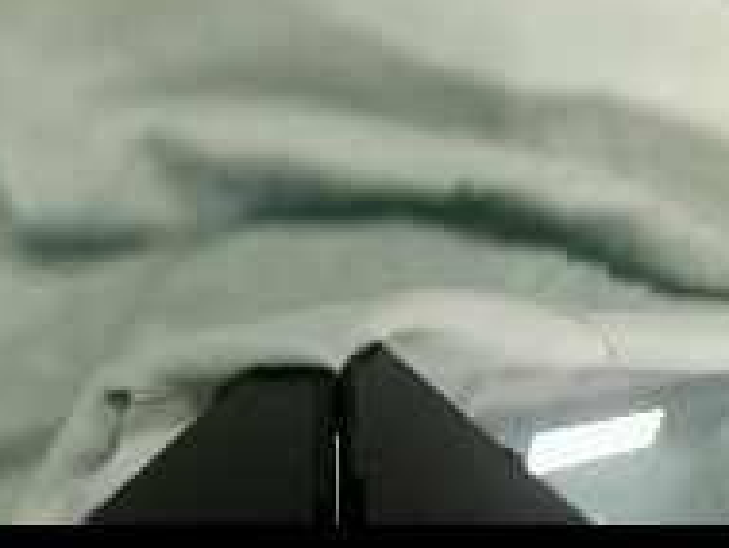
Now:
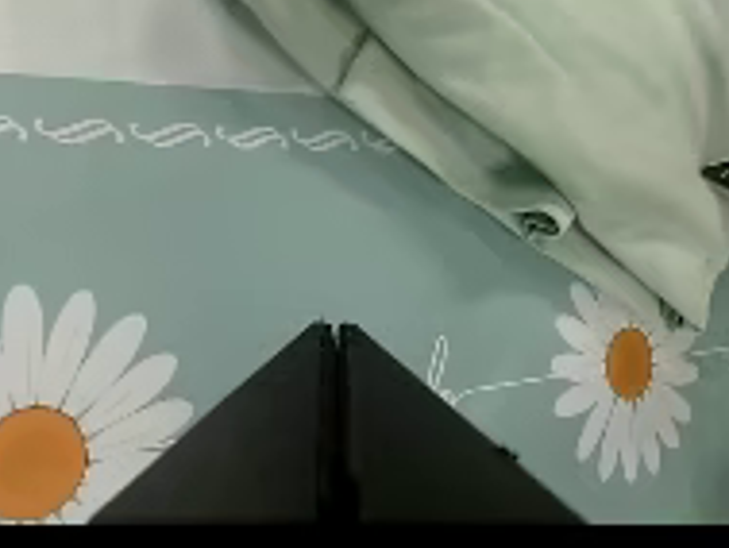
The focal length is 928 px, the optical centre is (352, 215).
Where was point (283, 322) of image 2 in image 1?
out of view
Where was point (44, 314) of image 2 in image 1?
out of view
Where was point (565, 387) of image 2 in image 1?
out of view
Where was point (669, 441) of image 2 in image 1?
out of view
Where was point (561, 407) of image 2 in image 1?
out of view
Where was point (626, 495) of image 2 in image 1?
out of view
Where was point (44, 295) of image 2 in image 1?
out of view
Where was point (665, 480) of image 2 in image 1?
out of view
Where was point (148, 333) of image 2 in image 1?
out of view
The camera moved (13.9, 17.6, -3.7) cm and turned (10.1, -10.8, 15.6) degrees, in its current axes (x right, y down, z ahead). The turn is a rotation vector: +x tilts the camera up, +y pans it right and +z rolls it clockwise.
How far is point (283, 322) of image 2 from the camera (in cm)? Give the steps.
Match in image 1: out of view, so can't triangulate
Depth by eye ~ 36.4 cm
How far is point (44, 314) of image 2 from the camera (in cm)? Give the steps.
Match in image 1: out of view, so can't triangulate
Depth by eye ~ 31.2 cm
